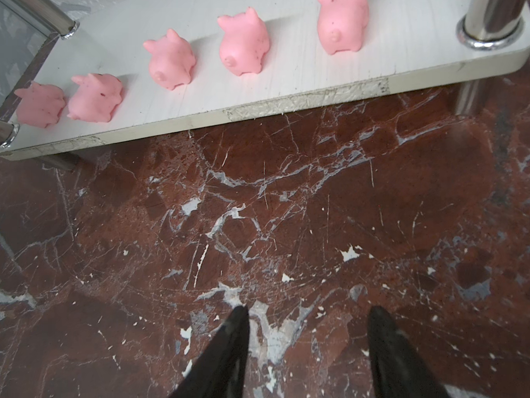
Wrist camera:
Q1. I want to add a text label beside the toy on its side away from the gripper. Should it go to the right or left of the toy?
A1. left

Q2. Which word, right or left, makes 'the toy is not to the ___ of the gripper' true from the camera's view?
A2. right

